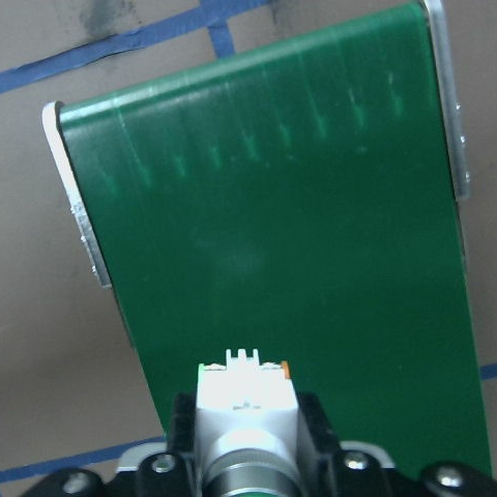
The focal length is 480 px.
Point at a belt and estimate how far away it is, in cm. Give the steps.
Location: (287, 228)
Endpoints: (127, 330), (461, 234)
Size in pixels = √((461 − 127)² + (330 − 234)²) = 348 px
Actual size ≈ 15.1 cm
Depth = focal length × actual size / size in pixels = 480 × 15.1 / 348 = 20.8 cm
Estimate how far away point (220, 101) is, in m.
0.192
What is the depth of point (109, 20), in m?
0.252
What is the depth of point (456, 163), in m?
0.193
